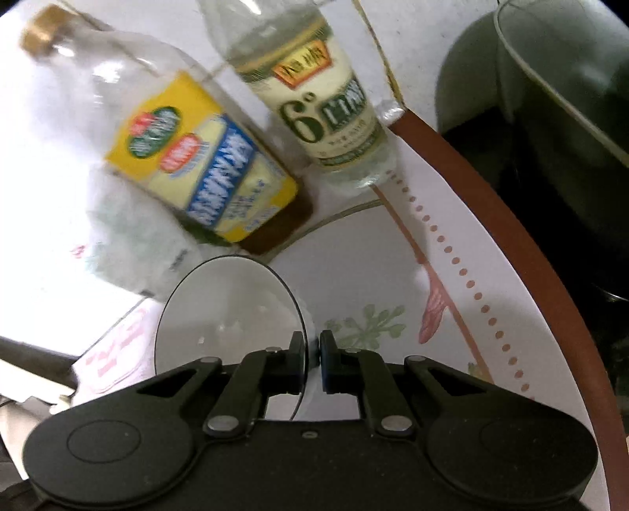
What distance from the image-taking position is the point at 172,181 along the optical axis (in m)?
0.167

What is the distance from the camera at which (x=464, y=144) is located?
243mm

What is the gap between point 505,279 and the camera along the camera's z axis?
15.6cm

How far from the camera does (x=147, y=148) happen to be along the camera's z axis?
14.2cm

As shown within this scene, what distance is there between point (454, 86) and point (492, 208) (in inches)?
6.18

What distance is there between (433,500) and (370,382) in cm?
4.3

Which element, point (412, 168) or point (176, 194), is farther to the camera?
point (412, 168)

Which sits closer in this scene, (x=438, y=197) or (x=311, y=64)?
(x=311, y=64)

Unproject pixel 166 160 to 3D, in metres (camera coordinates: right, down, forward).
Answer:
(-0.087, -0.069, 0.153)

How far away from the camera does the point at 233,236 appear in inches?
8.99

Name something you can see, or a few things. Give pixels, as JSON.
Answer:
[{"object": "dark pot", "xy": [550, 130]}]

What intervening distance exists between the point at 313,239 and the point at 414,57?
19.3 cm

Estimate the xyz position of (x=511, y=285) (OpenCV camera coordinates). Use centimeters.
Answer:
(12.8, 0.8, 15.3)

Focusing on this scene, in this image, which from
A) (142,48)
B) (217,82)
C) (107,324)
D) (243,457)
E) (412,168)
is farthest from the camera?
(107,324)

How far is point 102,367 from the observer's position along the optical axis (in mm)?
358

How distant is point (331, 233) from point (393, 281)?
0.066 meters

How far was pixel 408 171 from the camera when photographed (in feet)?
0.712

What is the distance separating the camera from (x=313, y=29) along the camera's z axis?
12.0cm
